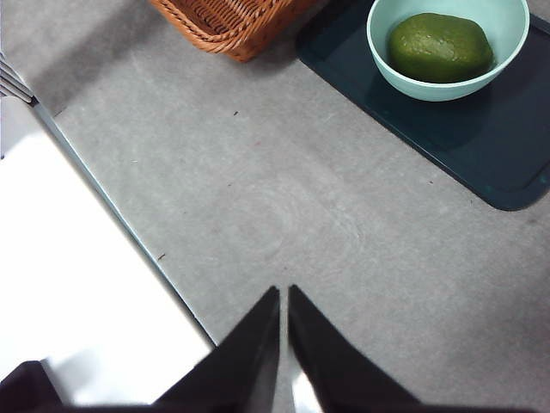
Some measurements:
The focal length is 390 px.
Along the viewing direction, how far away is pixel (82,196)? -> The depth is 39.9 centimetres.
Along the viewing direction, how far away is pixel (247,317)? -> The depth is 9.9 centimetres.
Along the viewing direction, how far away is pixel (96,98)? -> The depth is 43.6 centimetres.
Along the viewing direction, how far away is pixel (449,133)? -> The depth is 33.3 centimetres.
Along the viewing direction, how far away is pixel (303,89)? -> The depth is 38.2 centimetres.
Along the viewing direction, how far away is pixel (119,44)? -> The depth is 45.4 centimetres.
